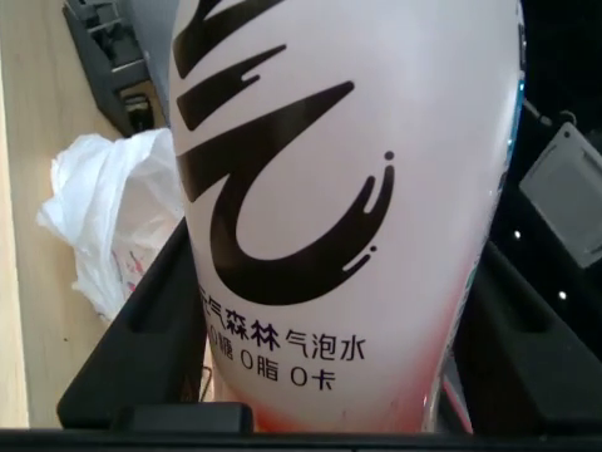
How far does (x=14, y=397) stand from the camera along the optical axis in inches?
9.90

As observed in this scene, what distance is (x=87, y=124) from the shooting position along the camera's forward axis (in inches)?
27.08

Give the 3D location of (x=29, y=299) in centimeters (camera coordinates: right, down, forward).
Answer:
(-19.7, 5.3, 29.2)

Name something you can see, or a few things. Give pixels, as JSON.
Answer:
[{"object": "bottle", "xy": [348, 215]}]

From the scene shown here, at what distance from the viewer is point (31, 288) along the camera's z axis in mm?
301

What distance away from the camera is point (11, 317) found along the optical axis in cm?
27.3

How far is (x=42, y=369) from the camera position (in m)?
0.28

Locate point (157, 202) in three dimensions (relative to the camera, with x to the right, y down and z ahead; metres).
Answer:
(-0.204, -0.033, 0.578)

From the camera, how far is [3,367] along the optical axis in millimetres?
257

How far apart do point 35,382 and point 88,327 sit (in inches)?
3.91

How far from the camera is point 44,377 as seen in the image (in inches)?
10.99

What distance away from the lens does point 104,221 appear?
0.34 metres
